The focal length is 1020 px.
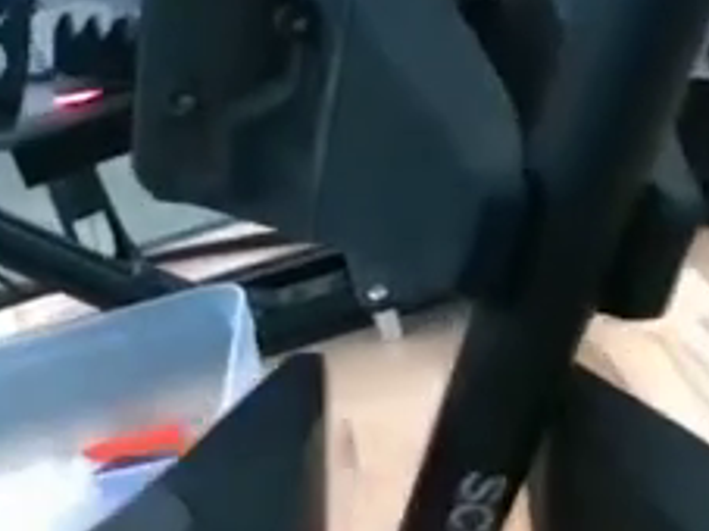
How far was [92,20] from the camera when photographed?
15.3 cm

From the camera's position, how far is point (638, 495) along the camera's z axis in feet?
0.241

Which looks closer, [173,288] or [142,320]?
[142,320]

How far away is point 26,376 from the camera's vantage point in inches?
18.37

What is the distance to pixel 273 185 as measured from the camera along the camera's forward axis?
140 mm

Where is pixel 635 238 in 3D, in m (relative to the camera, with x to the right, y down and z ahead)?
(0.023, -0.002, 0.085)

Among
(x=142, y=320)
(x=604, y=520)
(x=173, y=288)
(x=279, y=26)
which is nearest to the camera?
(x=604, y=520)

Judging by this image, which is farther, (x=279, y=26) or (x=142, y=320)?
(x=142, y=320)

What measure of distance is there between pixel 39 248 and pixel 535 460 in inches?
16.74

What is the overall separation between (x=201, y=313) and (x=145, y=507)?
38.6 centimetres

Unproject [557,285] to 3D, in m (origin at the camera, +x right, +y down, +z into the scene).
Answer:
(0.016, 0.002, 0.084)

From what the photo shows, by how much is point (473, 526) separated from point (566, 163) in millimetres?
37

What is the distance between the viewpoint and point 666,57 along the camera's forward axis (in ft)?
0.244

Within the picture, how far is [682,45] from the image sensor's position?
0.243 ft

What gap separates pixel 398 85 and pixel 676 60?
0.107 feet

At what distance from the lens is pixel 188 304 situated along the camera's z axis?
45.4cm

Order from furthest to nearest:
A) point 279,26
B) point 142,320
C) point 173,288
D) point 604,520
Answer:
point 173,288 → point 142,320 → point 279,26 → point 604,520

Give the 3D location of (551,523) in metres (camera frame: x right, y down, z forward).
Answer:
(0.018, 0.023, 0.093)

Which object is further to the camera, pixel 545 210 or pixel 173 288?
pixel 173 288

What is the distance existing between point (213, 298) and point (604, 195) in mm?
378

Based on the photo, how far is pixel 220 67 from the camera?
5.31 inches

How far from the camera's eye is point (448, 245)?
91mm
